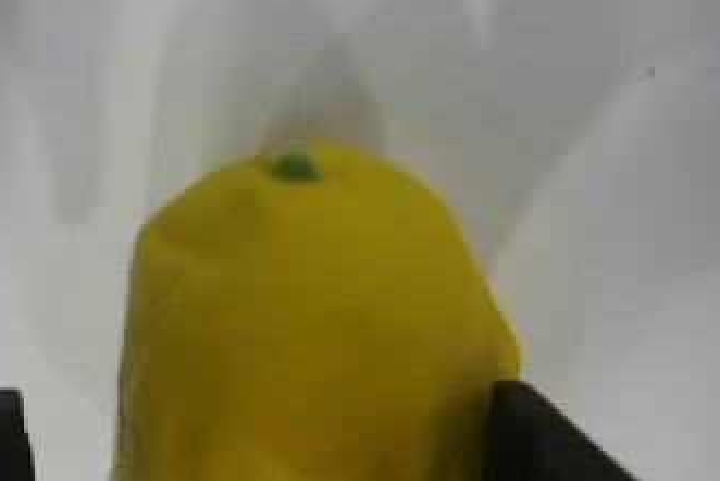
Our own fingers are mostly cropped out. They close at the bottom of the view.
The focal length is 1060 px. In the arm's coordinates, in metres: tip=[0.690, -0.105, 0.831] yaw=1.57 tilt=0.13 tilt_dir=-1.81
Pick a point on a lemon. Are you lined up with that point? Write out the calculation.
Lemon: at (299, 432)
Going straight down, the gripper lands at: (249, 461)
Error right in the picture ≈ 0.005 m
Error up in the picture ≈ 0.008 m
Picture right, in the arm's axes = (cos(yaw), sin(yaw)) = (cos(1.57), sin(1.57)) = (0.001, 1.000)
Picture up, in the arm's axes = (-sin(yaw), cos(yaw)) = (-1.000, 0.001)
Move = error right × picture right + error up × picture up = 0.005 × (0.001, 1.000) + 0.008 × (-1.000, 0.001) = (-0.008, 0.005) m
New position = tip + move = (0.690, -0.105) + (-0.008, 0.005) = (0.682, -0.100) m
Distance to move = √((-0.008)² + 0.005²) = 0.009 m
Lined up (within 0.02 m)? 0.009 < 0.02, so yes
